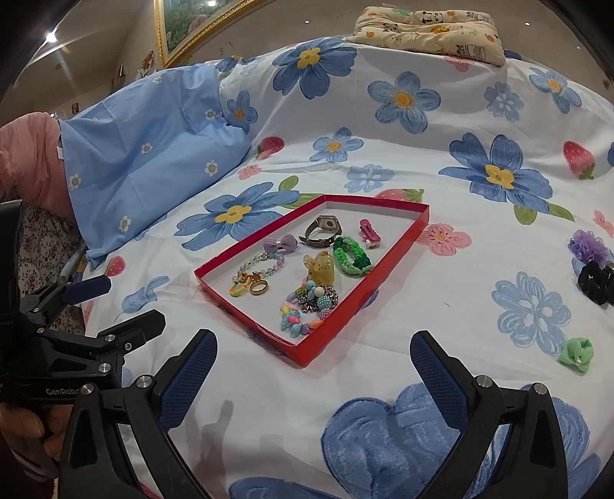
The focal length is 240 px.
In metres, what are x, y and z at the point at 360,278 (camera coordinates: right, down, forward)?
(0.053, 0.016, 0.256)

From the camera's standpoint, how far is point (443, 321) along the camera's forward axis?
0.183m

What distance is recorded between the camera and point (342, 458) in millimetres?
93

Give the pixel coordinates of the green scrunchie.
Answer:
[576,354]

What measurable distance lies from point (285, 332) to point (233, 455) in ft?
0.408

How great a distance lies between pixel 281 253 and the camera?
337 millimetres

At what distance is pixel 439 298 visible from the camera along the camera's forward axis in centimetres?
20.7

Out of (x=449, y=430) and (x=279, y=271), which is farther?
(x=279, y=271)

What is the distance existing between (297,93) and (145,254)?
0.589 m

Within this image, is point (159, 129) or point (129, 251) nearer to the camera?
point (129, 251)

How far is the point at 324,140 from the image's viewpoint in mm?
602

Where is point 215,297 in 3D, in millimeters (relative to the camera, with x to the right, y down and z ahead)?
(-113, 39, 257)

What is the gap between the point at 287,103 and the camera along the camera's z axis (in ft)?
1.948

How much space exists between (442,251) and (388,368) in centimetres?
17.9

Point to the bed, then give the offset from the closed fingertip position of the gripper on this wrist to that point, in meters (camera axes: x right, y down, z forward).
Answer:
[441,314], offset (0.117, 0.011, 0.060)

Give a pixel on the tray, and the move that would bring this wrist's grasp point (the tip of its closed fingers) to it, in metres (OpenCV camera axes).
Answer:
[303,351], offset (-0.007, 0.029, 0.039)

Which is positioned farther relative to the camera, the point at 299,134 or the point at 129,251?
the point at 299,134

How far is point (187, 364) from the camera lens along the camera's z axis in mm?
77

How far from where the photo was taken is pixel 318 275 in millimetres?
252

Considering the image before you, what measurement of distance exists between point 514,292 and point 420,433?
0.183 m
